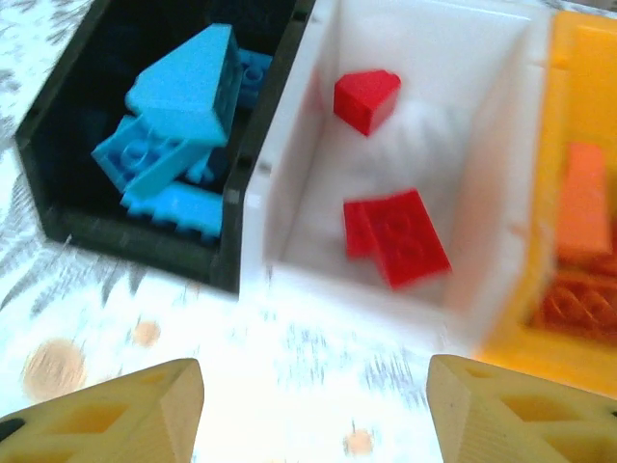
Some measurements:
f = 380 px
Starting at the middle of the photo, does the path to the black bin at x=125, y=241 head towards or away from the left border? towards
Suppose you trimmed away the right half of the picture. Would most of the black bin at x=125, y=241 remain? yes
